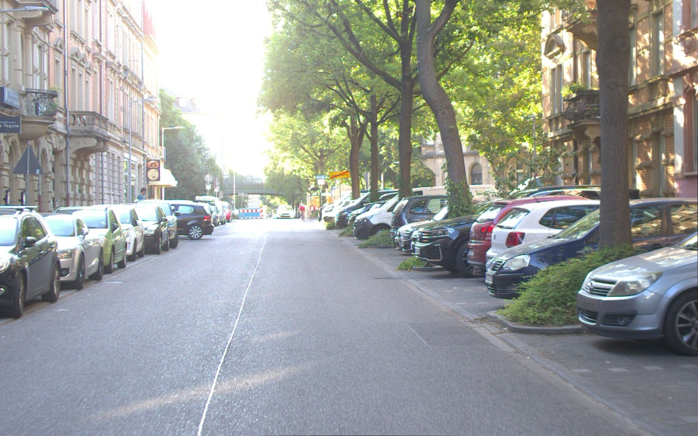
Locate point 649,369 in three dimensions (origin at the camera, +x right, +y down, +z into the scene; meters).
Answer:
(2.72, 1.39, 11.21)

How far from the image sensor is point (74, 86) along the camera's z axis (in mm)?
51848

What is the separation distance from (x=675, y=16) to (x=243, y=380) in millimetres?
27664

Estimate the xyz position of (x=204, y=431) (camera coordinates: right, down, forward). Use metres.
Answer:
(-0.96, 1.46, 8.41)

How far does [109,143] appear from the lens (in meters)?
54.5

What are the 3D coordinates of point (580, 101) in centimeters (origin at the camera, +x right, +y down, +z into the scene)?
(800, -381, 4256)

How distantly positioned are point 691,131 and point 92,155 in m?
29.3

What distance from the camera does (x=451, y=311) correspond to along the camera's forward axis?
57.4ft

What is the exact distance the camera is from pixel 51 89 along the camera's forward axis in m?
48.0

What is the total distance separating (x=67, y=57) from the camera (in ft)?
165

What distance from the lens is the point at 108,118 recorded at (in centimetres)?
5385

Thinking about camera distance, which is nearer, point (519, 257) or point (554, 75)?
point (519, 257)

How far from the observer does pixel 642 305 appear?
1161 cm

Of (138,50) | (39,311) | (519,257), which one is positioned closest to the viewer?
(519,257)

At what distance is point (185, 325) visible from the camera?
1555 cm

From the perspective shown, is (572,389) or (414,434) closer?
(414,434)

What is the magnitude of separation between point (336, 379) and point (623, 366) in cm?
276

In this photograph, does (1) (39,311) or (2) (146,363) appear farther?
(1) (39,311)

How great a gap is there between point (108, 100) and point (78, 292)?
4183 centimetres

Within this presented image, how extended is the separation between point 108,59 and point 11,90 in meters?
20.9

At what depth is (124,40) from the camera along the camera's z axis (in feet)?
219

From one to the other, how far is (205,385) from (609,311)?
4.12 metres

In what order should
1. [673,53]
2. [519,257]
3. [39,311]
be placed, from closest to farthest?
[519,257] → [39,311] → [673,53]
